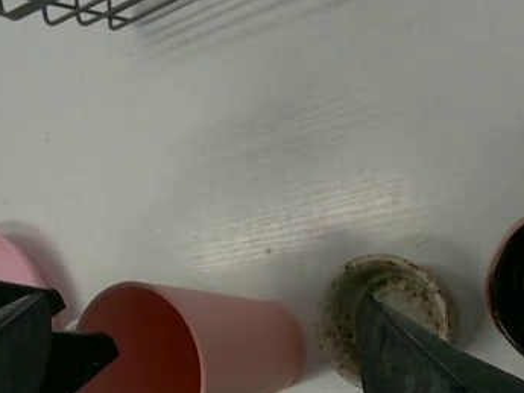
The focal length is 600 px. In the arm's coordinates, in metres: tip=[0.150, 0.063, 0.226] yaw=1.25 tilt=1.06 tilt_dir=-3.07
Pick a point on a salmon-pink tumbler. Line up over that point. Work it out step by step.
Salmon-pink tumbler: at (204, 355)
Spot straight below the gripper: (439, 290)
Error right in the image: about -0.069 m
Error up in the image: about -0.027 m
Image right, in the arm's axes = (cos(yaw), sin(yaw)) = (cos(1.25), sin(1.25)) = (0.315, 0.949)
Image up, in the arm's axes = (-sin(yaw), cos(yaw)) = (-0.949, 0.315)
Move = error right * image right + error up * image up = -0.069 * (0.315, 0.949) + (-0.027) * (-0.949, 0.315) = (0.004, -0.074) m
Target = tip + move = (0.150, 0.063) + (0.004, -0.074) = (0.154, -0.011) m
Length of the move = sqrt(0.004^2 + (-0.074)^2) = 0.074 m
Lined up to begin with (within 0.02 m)? 0.074 >= 0.02, so no
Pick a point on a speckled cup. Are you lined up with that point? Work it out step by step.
Speckled cup: at (397, 282)
Spot straight below the gripper: (439, 290)
Error right in the image: about -0.022 m
Error up in the image: about 0.004 m
Image right, in the arm's axes = (cos(yaw), sin(yaw)) = (cos(1.25), sin(1.25)) = (0.315, 0.949)
Image up, in the arm's axes = (-sin(yaw), cos(yaw)) = (-0.949, 0.315)
Move = error right * image right + error up * image up = -0.022 * (0.315, 0.949) + 0.004 * (-0.949, 0.315) = (-0.011, -0.020) m
Target = tip + move = (0.150, 0.063) + (-0.011, -0.020) = (0.139, 0.043) m
Length of the move = sqrt((-0.011)^2 + (-0.020)^2) = 0.023 m
Lined up (within 0.02 m)? 0.023 >= 0.02, so no
